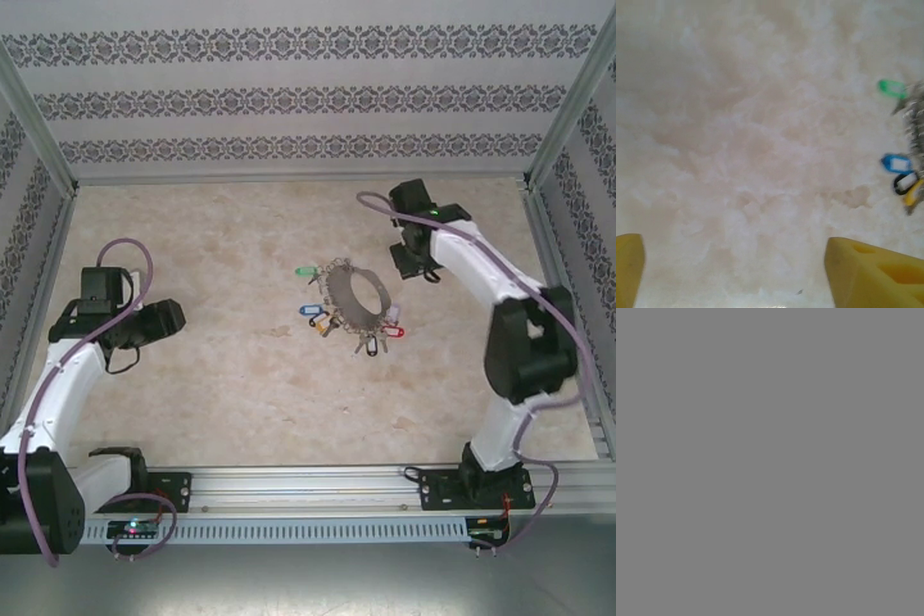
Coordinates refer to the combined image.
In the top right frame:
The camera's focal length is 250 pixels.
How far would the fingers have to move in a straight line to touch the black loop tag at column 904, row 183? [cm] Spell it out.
thirty-two centimetres
